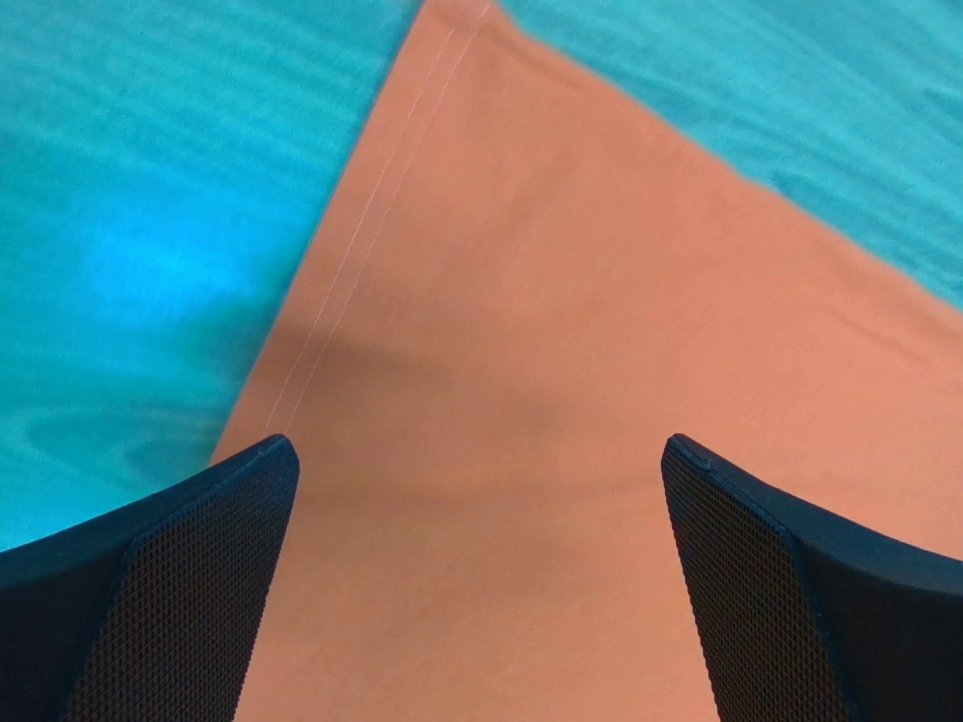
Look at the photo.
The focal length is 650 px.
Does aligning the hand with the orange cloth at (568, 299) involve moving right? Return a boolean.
true
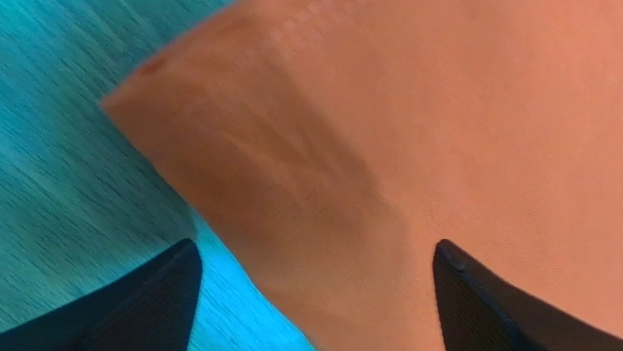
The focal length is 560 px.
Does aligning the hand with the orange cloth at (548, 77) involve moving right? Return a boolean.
true
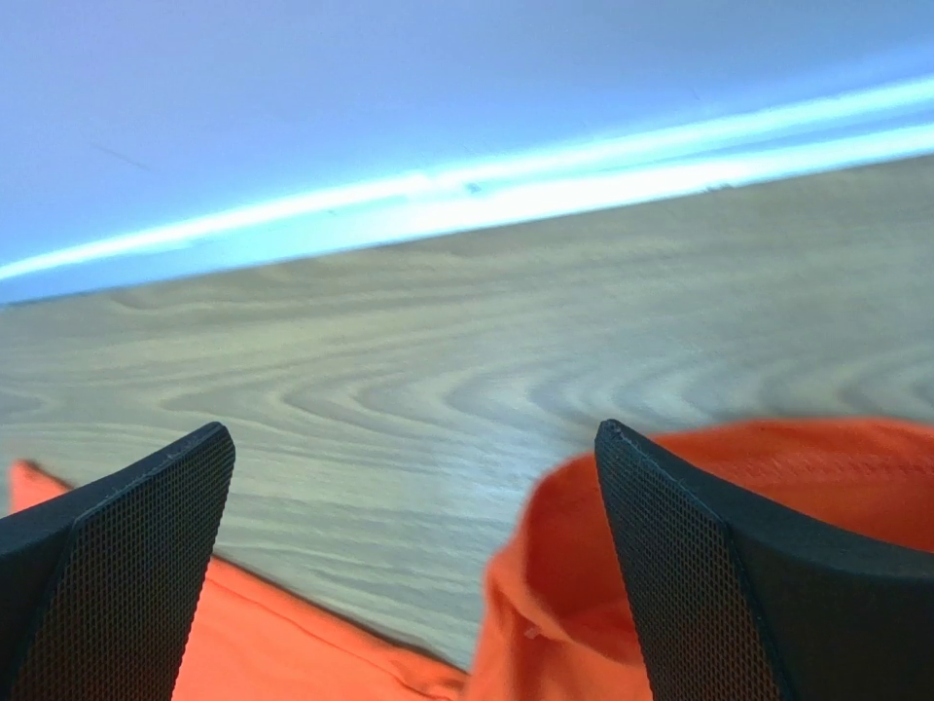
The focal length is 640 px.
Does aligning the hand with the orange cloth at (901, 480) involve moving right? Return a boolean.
true
